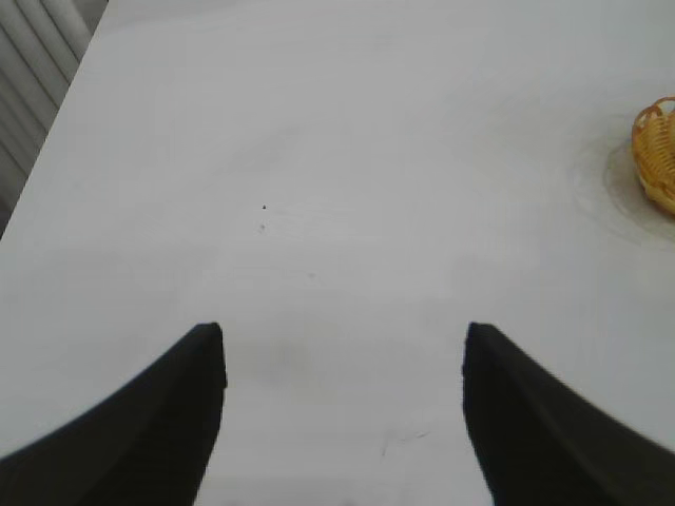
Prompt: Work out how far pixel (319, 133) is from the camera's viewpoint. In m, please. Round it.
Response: Its depth is about 0.47 meters.

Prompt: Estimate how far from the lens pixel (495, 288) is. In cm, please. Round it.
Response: The depth is 38 centimeters.

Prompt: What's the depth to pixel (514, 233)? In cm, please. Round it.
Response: About 41 centimeters.

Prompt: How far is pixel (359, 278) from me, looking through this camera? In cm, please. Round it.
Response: About 39 centimeters from the camera.

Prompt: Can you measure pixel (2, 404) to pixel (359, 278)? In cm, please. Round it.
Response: Estimated: 24 centimeters.

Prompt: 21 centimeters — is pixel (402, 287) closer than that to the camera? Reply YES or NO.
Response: NO.

